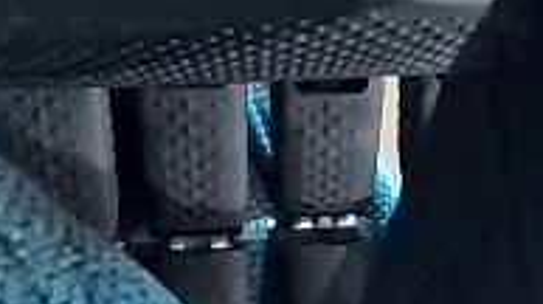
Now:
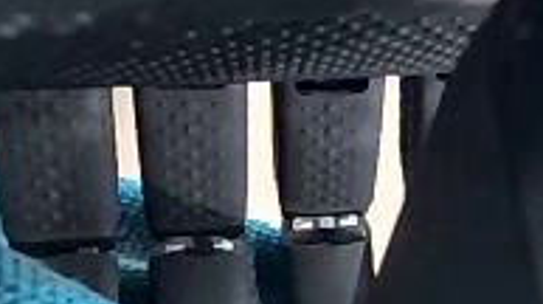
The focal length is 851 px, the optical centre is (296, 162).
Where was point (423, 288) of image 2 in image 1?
on the gripper
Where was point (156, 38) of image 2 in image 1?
on the gripper
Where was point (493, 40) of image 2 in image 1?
on the gripper
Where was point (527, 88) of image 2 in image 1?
on the gripper
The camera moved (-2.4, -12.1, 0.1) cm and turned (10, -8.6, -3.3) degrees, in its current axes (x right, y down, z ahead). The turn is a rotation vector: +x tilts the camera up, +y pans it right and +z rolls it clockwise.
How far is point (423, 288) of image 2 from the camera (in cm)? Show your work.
Match in image 1: it moves with the camera, so can't triangulate
Depth ≈ 6.7 cm
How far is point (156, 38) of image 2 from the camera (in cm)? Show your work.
Match in image 1: it moves with the camera, so can't triangulate
Depth ≈ 7.7 cm
